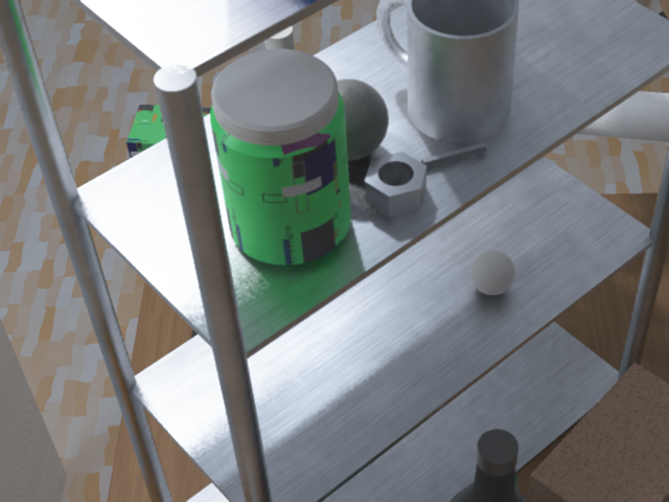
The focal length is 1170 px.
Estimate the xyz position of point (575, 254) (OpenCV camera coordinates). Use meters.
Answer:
(0.220, 0.003, 1.057)

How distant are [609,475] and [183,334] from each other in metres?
0.497

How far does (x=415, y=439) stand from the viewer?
3.931 feet

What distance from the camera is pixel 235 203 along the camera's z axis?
735 mm

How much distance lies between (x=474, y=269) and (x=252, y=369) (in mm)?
210

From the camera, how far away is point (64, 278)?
2263 mm

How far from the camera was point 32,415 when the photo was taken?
179.4 centimetres

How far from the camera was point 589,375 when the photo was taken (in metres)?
1.239

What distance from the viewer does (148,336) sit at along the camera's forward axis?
51.83 inches

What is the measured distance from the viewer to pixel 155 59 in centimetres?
55.9

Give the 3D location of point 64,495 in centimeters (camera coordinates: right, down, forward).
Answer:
(-44.7, 40.4, 194.2)

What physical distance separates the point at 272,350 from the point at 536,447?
33.7cm

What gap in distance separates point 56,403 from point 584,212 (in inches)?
49.33

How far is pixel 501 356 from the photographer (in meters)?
0.986

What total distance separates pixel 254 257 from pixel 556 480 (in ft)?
1.565

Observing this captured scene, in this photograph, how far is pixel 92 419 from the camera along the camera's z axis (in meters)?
2.040

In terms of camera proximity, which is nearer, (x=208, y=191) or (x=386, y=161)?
(x=208, y=191)

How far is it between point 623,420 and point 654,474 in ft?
0.210

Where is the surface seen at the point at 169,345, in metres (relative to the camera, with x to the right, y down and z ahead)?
(-0.184, 0.106, 1.306)
